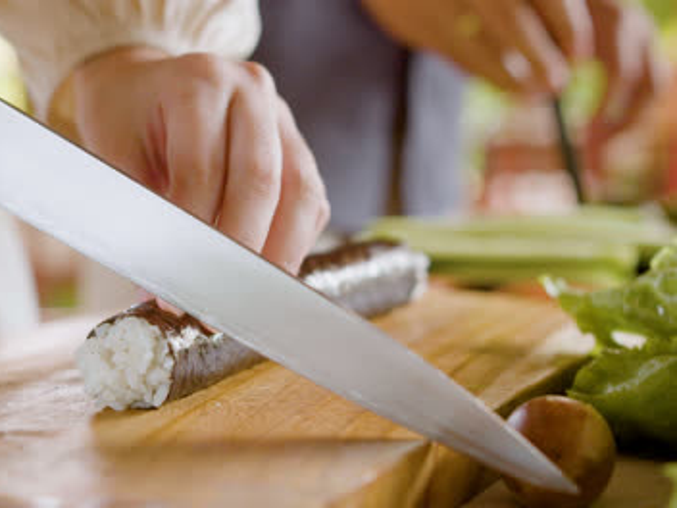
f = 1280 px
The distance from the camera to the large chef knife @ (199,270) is 0.39 metres.
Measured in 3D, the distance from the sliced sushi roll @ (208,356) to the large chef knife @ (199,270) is 0.05 metres.
